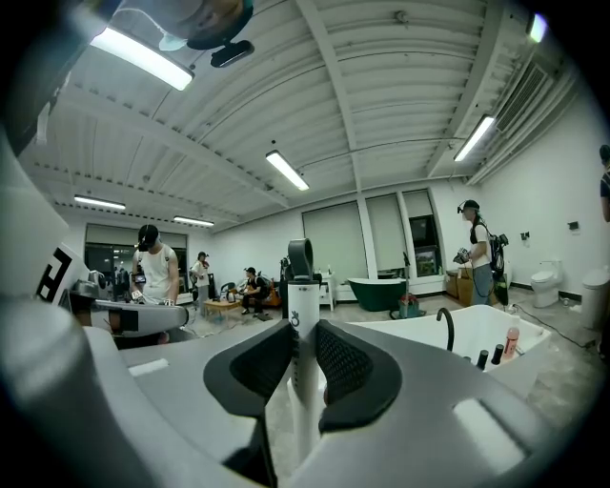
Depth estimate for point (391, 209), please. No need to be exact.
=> 10 ft
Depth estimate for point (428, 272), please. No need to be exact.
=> 9 ft
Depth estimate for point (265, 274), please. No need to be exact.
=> 13 ft
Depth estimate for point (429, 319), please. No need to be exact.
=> 3 ft
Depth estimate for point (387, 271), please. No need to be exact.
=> 10 ft
